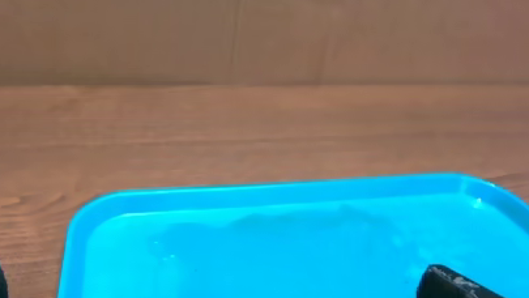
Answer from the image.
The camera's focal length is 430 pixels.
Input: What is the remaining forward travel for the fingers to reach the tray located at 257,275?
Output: Roughly 6.5 inches
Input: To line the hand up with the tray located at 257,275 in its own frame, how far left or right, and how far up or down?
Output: 1.3 inches to the right, 6.4 inches down
